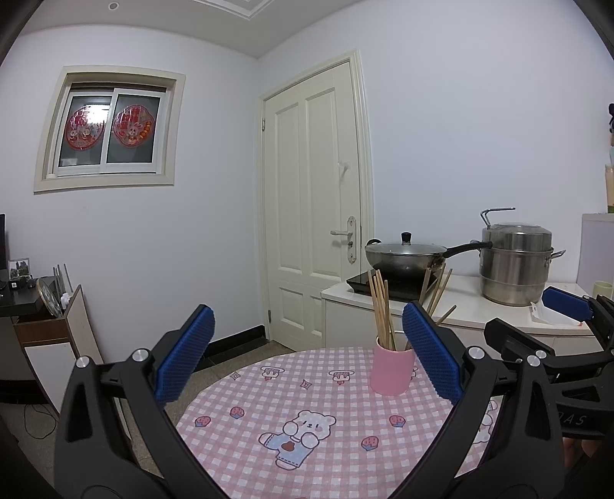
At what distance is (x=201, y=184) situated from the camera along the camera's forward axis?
1515 mm

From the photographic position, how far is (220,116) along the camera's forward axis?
1.564 m

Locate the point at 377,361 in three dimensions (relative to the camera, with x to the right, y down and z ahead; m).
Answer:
(0.124, 0.224, 0.372)

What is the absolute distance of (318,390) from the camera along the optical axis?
393mm

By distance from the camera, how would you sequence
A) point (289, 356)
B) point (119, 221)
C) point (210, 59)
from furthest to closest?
point (210, 59), point (119, 221), point (289, 356)

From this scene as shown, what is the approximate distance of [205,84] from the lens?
1433 millimetres

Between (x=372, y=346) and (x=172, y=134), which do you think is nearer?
(x=372, y=346)

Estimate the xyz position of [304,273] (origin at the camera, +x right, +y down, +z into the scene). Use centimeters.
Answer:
(-3.2, 24.2, 156.2)

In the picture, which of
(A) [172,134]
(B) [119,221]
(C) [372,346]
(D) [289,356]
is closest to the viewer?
(D) [289,356]

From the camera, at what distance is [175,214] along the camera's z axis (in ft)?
4.551

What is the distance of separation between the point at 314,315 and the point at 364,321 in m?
0.885

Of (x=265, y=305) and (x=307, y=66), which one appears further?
(x=265, y=305)

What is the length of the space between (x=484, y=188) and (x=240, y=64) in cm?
205.8

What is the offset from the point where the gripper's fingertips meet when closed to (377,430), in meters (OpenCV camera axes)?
(0.109, 0.273, 0.142)

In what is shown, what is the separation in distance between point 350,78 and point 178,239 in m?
1.491

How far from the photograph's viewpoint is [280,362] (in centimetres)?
49.7

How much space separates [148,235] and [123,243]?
0.608ft

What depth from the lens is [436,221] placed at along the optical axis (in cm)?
96.9

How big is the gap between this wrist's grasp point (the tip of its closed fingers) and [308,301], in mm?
1482

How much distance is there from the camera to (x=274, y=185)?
1693 mm

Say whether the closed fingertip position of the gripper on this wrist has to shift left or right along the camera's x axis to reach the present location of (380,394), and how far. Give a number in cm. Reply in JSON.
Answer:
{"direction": "right", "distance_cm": 13.6}

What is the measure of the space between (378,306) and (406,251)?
0.461 meters

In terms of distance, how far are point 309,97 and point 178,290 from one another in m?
1.572

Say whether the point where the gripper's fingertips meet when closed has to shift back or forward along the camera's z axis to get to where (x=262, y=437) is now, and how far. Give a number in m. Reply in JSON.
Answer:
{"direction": "forward", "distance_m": 0.135}

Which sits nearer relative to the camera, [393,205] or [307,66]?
[393,205]

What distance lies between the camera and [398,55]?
3.136 feet

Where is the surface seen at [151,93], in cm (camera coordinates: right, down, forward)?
(-114.5, -104.7, 120.8)
